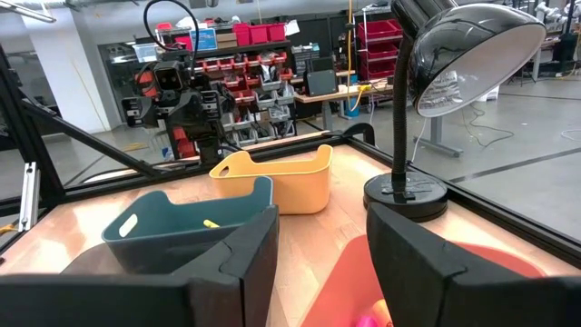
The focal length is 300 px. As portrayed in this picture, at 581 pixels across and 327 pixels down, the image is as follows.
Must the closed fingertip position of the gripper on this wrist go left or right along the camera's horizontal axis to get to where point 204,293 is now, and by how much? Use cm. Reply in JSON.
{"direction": "left", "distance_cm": 2.3}

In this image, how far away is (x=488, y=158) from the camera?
8.691ft

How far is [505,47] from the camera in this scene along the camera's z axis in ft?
0.935

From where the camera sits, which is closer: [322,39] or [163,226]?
[163,226]

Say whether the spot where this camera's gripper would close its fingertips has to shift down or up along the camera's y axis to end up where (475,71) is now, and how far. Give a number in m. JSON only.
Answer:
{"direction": "up", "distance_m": 0.120}

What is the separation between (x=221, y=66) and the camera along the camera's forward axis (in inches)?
84.55

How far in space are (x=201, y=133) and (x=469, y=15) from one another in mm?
584

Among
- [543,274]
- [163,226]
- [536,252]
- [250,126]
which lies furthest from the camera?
[250,126]

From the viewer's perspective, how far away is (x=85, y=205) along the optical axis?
641mm

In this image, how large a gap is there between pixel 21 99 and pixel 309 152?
2.086ft

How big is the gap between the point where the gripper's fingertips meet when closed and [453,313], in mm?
57

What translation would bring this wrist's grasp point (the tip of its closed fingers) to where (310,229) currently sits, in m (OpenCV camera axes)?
(0.017, 0.077, 0.327)

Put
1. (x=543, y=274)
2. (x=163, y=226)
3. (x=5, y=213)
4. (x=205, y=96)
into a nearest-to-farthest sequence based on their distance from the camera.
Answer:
(x=543, y=274)
(x=163, y=226)
(x=205, y=96)
(x=5, y=213)

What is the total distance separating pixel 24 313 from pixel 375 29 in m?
5.232

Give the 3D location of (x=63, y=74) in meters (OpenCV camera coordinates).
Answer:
(-3.604, -1.418, 4.567)

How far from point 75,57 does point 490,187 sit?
5.737 meters

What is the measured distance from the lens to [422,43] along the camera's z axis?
0.993ft

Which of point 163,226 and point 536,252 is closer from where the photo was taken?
point 536,252

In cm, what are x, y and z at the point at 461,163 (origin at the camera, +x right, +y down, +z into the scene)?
(152.0, -0.9, 260.6)

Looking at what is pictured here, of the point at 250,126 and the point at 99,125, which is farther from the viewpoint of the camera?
the point at 99,125

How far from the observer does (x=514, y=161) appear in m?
2.519

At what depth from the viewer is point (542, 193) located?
6.666 ft

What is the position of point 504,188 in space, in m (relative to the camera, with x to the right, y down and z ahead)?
(1.588, 0.176, 2.168)

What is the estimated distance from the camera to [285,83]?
2.286m

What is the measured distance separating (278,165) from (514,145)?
3.149 meters

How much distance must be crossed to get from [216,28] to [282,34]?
1.609 ft

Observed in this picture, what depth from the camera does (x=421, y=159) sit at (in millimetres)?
2837
